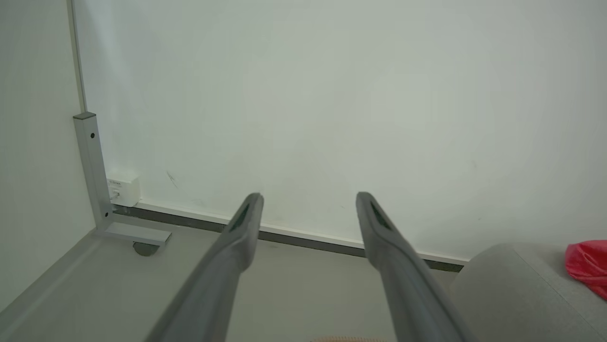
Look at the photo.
light-grey seat visible?
Yes
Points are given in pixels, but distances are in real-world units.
Find the distance between the spot at pixel (290,318) and the spot at pixel (277,210). Tell me briefly.
Estimated: 12.6 inches.
